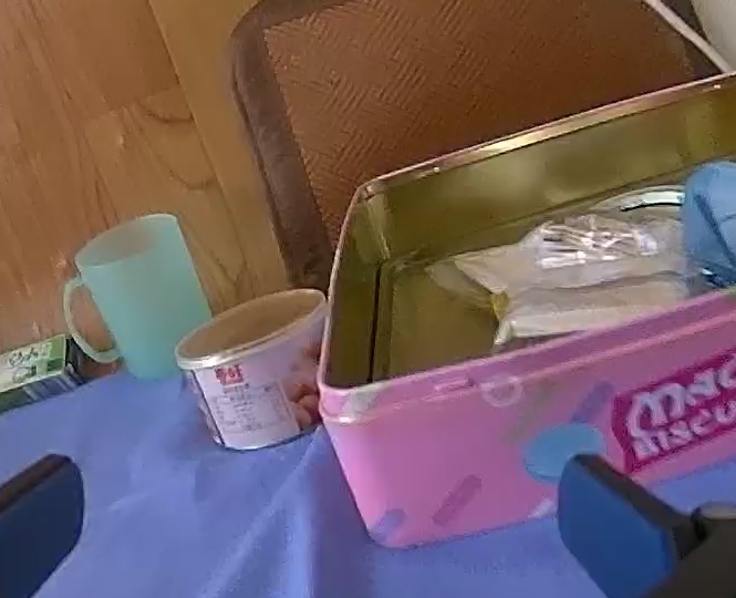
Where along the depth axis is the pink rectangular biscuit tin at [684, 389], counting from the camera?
25.4 centimeters.
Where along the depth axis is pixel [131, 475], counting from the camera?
41.0 centimeters.
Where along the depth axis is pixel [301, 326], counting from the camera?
38.6 centimeters.
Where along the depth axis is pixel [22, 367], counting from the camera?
58.4 centimeters.
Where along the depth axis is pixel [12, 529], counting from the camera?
10.4 centimeters.
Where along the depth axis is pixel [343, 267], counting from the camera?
40.0 centimeters.
